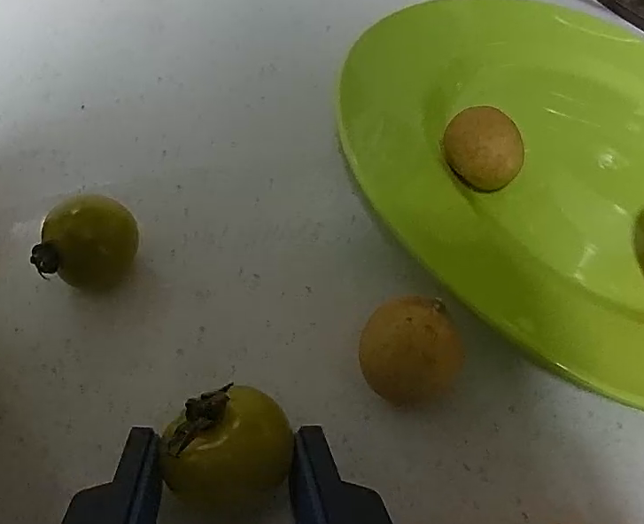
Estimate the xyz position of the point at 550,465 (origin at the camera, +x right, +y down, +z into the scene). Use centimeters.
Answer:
(6.3, 5.2, 12.9)

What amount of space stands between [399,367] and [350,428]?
0.88 inches

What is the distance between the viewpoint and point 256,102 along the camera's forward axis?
215 millimetres

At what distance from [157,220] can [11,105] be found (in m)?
0.11

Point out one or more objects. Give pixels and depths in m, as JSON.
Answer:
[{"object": "green plate", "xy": [608, 102], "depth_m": 0.226}, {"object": "small green persimmon", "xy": [228, 455], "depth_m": 0.100}, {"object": "brown longan", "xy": [484, 146], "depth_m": 0.165}]

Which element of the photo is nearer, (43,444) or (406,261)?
(43,444)

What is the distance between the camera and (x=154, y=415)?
133 millimetres

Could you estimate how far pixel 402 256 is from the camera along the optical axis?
168 millimetres

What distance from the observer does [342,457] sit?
0.423 feet

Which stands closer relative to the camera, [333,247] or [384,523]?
[384,523]

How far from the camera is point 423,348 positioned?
4.89 inches

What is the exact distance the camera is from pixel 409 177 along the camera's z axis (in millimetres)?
166

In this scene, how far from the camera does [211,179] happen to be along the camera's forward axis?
18.6cm

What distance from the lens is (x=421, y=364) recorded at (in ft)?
0.41

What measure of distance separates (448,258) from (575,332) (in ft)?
0.13

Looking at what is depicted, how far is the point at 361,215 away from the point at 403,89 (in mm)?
57

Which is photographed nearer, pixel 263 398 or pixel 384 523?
pixel 384 523

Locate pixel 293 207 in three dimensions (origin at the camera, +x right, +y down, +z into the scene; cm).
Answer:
(-0.9, -1.8, 17.9)
